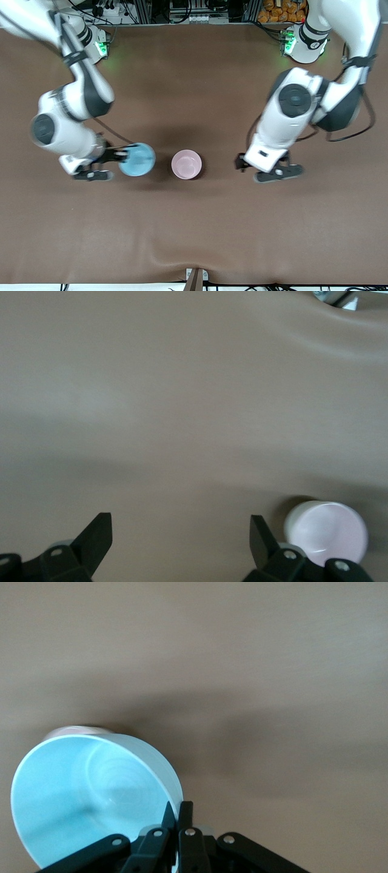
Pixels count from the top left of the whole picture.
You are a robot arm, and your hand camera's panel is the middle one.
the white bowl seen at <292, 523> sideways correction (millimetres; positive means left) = -169
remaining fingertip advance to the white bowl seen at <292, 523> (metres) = 0.21
